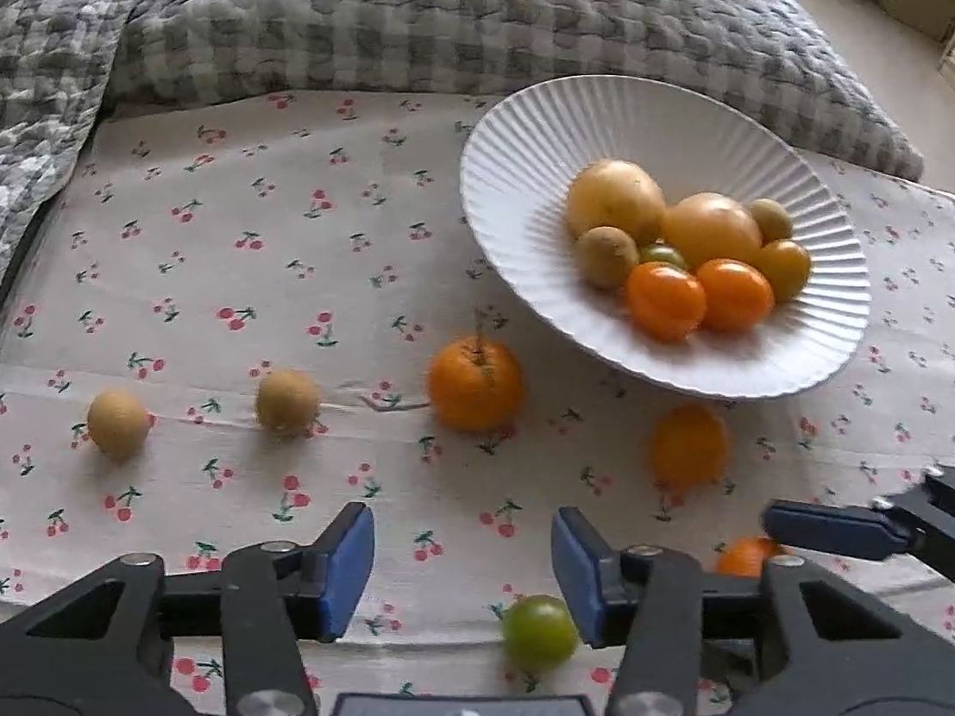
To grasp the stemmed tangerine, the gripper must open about 0.038 m.
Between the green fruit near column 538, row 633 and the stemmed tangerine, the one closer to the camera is the green fruit.
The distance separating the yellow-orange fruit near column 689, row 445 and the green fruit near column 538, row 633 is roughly 0.099 m.
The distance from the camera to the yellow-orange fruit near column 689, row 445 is 0.249 m.
